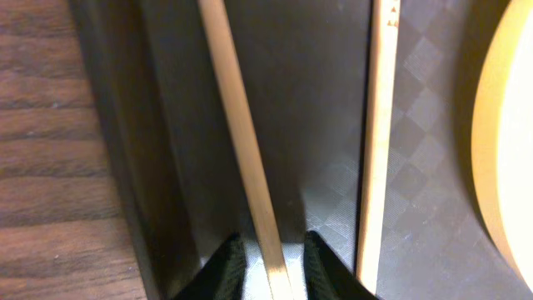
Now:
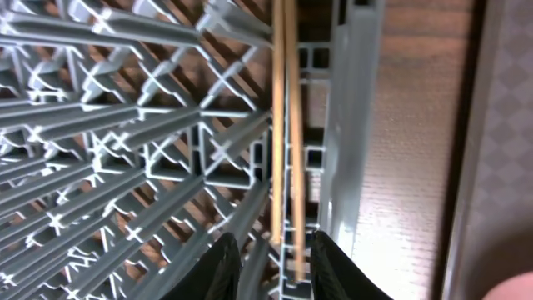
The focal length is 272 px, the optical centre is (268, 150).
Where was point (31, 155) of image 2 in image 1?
out of view
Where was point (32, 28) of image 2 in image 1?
out of view
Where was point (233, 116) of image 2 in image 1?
out of view
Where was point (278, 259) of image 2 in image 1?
out of view
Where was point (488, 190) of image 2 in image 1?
out of view
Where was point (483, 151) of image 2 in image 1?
out of view
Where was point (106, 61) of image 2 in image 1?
out of view
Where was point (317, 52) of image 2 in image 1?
out of view
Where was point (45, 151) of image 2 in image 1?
out of view
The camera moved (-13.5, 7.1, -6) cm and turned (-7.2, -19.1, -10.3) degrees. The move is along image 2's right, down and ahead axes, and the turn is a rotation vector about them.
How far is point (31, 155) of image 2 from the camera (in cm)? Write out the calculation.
Same point in image 1: out of view, so can't triangulate
Depth ≈ 24.9 cm
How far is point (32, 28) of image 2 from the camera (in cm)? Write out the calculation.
Same point in image 1: out of view, so can't triangulate
Depth ≈ 13.3 cm
